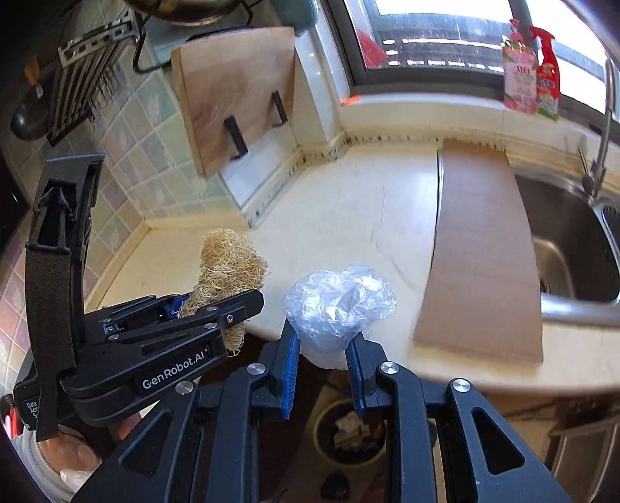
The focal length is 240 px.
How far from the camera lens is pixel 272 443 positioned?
665 millimetres

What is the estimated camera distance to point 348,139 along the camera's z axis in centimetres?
60.4

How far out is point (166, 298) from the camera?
0.537 feet

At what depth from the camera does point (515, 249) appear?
26.3cm

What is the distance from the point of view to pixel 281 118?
0.438 metres

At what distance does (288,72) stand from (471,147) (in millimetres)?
452

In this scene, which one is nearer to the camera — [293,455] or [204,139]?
[204,139]

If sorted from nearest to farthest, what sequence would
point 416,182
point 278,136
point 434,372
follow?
point 434,372, point 416,182, point 278,136

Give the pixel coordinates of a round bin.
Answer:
[329,445]

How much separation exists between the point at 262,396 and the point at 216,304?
104mm

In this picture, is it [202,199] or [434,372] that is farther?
[202,199]

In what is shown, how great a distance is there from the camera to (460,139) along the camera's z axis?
469mm

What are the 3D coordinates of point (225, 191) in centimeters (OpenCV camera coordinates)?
(-17.5, -13.8, 42.9)

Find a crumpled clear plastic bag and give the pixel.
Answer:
(339, 306)

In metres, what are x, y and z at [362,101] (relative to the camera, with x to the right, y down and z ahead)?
(0.119, -0.429, 0.533)

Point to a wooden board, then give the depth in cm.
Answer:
(236, 93), 30.9 cm

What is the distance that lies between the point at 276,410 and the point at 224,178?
1.424ft

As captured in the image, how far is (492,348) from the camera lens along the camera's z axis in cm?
20.5

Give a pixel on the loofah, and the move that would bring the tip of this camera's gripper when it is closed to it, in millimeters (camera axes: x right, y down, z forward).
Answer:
(229, 271), offset (-66, -31, 41)

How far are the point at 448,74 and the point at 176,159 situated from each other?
735mm

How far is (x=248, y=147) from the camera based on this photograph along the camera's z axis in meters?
0.444

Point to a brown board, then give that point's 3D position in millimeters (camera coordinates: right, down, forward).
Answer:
[481,248], at (230, -21, 284)

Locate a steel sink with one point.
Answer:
(574, 248)
